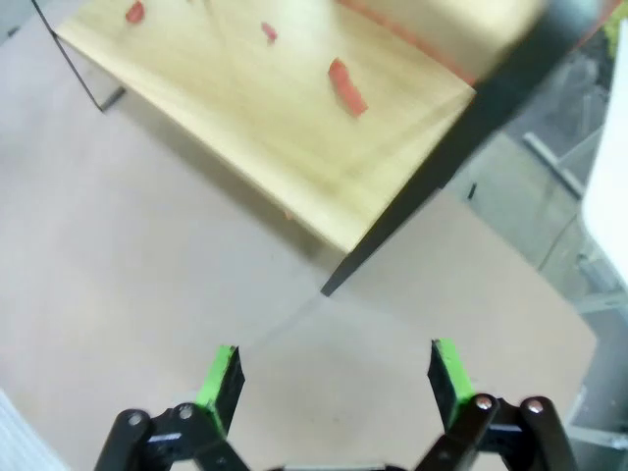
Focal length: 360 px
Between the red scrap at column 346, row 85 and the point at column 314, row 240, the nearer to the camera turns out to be the red scrap at column 346, row 85.
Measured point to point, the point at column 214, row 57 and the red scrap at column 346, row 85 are 11.5 centimetres apart.
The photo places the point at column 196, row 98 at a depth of 25.3 centimetres.
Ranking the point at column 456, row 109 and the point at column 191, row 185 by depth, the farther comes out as the point at column 191, row 185.
